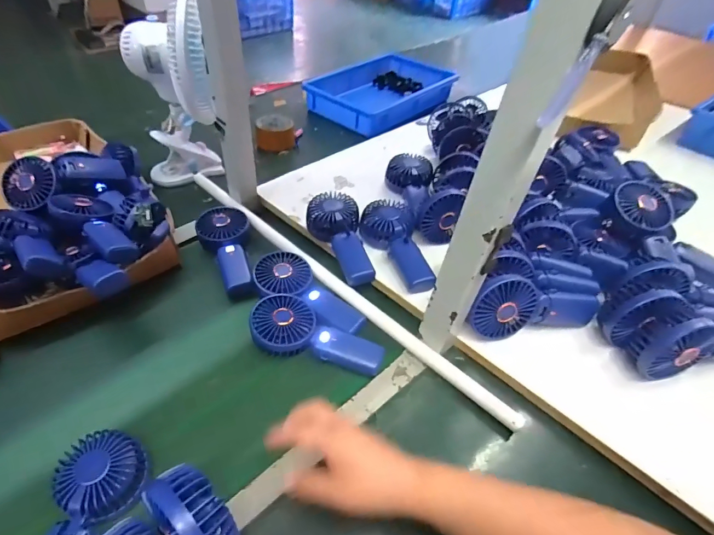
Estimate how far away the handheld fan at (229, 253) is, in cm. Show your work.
Edge pixels: (208, 210), (252, 293)
True span ≈ 15.2 cm
Span in the image = √((252 - 208)² + (293 - 210)²) = 94 px
Focal length ≈ 390 px
Depth = focal length · true span / span in the image = 390 · 15.2 / 94 = 63.1 cm
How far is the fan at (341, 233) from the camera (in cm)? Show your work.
Edge pixels: (328, 191), (353, 287)
True span ≈ 15.7 cm
Span in the image = √((353 - 328)² + (287 - 191)²) = 99 px
Depth = focal length · true span / span in the image = 390 · 15.7 / 99 = 61.8 cm
